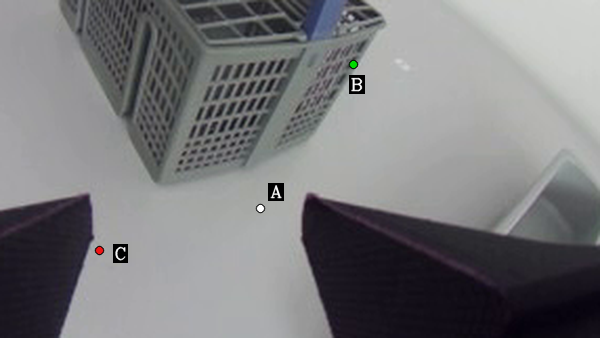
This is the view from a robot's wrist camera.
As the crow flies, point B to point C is 0.20 m.
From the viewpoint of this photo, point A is 0.33 m away.
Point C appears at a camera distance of 0.26 m.
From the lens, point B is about 0.31 m away.
